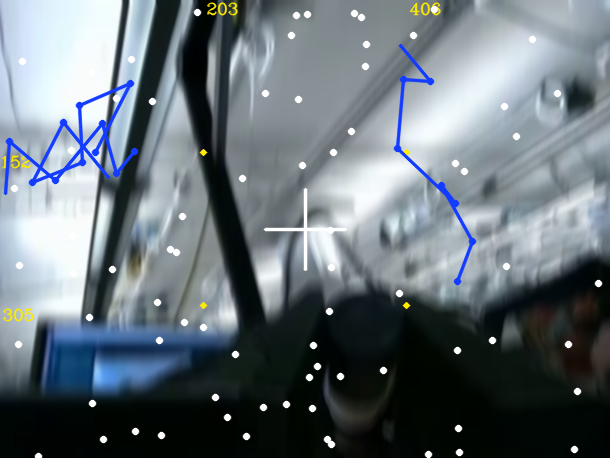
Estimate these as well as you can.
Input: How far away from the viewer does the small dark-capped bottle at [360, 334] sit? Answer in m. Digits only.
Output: 0.09
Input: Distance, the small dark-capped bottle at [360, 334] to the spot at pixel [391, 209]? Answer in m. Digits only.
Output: 4.05
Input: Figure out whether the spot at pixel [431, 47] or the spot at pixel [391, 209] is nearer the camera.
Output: spot at pixel [431, 47]
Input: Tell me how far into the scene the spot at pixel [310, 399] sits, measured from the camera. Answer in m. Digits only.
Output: 0.08
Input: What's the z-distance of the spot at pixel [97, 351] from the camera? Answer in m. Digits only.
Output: 0.88
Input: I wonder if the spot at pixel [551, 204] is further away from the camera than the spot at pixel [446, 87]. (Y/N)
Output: Y.
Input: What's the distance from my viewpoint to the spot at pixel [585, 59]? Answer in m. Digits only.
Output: 2.64
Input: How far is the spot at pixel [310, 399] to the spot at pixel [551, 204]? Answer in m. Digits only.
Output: 5.39
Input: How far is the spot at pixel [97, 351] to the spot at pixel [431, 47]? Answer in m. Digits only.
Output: 2.11
